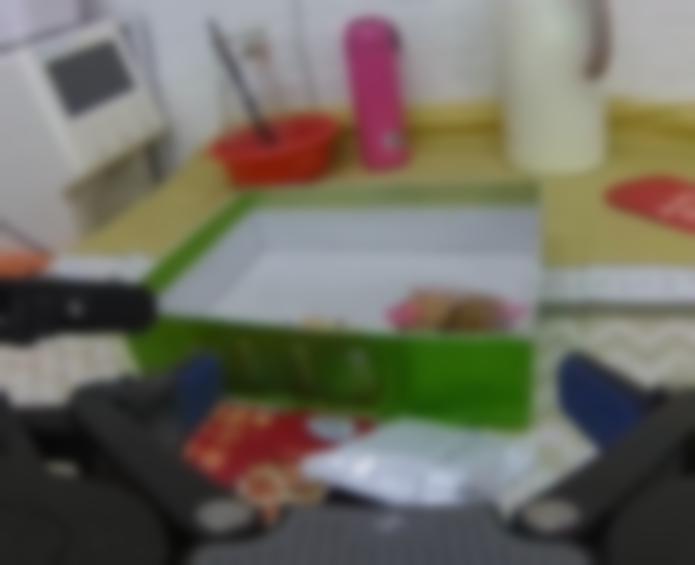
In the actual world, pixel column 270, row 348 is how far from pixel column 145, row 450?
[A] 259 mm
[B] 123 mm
A
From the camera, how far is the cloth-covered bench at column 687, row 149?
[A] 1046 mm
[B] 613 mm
B
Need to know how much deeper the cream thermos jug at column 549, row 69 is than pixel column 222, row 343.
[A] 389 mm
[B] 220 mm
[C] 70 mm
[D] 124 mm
B
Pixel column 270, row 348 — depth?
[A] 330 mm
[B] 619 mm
A
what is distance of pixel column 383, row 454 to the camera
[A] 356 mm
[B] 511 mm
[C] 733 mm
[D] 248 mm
D
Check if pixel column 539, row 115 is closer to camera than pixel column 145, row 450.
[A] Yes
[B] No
B
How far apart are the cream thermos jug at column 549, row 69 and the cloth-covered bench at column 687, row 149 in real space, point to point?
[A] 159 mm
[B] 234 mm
B
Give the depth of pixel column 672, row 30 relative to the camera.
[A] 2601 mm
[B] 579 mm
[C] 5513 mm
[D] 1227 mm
B
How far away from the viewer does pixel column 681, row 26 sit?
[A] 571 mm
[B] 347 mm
A
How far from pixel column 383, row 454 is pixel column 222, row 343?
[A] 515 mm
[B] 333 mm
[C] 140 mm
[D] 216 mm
C
